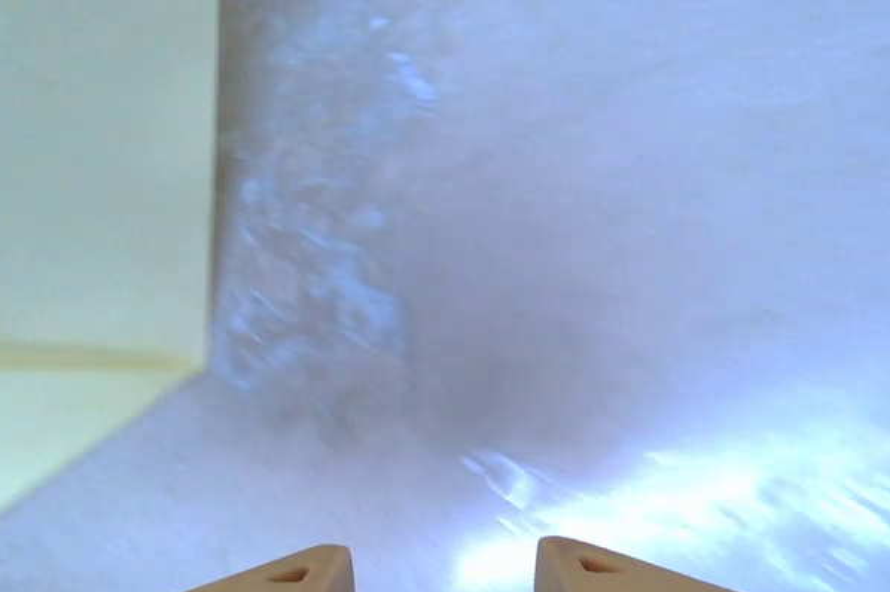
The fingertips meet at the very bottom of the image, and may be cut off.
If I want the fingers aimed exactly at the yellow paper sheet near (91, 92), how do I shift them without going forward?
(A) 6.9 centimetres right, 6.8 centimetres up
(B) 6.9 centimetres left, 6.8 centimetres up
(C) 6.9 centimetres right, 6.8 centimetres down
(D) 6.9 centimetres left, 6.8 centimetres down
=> B
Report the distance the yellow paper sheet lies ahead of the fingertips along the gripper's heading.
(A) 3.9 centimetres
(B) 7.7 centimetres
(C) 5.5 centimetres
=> C
